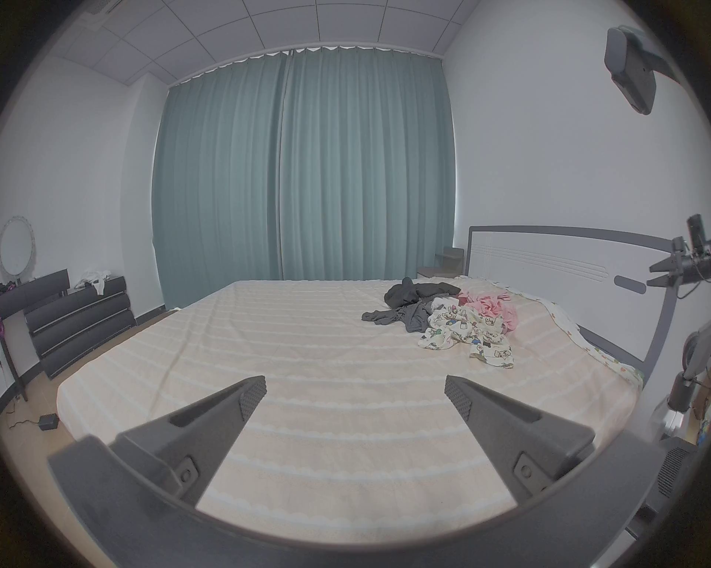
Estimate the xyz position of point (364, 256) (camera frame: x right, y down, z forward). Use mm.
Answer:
(95, -256, 1771)

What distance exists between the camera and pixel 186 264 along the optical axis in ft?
5.59

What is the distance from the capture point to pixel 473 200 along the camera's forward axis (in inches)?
55.33

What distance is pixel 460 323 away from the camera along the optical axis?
602mm

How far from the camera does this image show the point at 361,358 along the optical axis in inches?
21.24

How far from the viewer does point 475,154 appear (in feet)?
4.12

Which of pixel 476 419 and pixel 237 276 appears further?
pixel 237 276

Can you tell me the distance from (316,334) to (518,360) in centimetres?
68.1

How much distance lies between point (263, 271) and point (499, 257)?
197.1 centimetres

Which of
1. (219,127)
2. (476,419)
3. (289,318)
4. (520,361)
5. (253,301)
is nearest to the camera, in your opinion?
(476,419)

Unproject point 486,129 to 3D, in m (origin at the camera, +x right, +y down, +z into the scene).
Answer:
(1.030, -1.208, 1.048)

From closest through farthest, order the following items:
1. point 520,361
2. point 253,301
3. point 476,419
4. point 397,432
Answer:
point 476,419 → point 397,432 → point 520,361 → point 253,301

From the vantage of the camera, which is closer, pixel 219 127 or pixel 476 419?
pixel 476 419

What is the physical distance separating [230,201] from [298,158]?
779mm

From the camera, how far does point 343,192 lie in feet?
5.29

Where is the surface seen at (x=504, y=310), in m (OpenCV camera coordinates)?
(0.588, 0.106, 0.630)

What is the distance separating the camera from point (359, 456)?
0.839ft

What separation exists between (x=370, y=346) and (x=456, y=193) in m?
1.78

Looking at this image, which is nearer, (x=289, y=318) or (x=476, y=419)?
(x=476, y=419)

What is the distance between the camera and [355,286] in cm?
132.1

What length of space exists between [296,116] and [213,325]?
74.15 inches

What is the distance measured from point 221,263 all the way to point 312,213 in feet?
3.54

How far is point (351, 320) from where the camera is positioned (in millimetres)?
799
